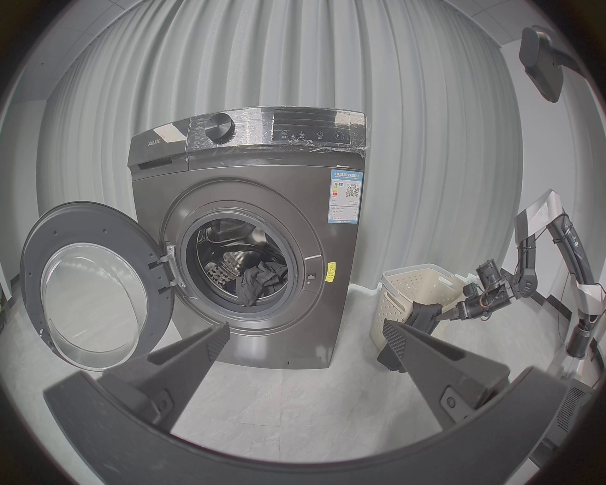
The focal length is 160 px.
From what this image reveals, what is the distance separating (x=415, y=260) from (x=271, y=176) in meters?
1.158

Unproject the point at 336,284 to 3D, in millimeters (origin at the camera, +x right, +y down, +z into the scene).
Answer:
(84, 108, 402)

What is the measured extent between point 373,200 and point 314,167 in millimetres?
727

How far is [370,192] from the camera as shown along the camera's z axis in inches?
35.57

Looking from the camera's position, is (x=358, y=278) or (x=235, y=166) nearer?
(x=235, y=166)

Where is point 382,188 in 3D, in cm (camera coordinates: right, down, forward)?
(45.5, -31.0, 86.2)

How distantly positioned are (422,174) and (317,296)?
94.3cm

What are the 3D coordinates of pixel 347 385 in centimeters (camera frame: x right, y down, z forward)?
(17.3, 55.5, 49.1)

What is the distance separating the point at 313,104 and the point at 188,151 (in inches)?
27.66

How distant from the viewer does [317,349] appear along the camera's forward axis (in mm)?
498

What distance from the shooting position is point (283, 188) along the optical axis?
31.9 cm

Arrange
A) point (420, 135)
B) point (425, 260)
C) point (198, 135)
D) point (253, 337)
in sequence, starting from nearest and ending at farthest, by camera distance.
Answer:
point (198, 135) → point (253, 337) → point (420, 135) → point (425, 260)

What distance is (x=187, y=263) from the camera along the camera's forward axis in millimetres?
390

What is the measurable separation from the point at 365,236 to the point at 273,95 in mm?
959

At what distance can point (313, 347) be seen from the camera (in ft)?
1.622

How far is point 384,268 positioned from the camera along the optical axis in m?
1.054

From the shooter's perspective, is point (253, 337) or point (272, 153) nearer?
point (272, 153)

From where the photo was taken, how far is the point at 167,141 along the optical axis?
0.265 m

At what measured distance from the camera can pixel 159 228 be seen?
34.5 centimetres

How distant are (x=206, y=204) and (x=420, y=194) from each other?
3.665ft

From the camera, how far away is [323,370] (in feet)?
1.839

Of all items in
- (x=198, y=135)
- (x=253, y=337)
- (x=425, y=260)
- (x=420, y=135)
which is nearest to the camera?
(x=198, y=135)

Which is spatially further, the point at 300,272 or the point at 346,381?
the point at 346,381
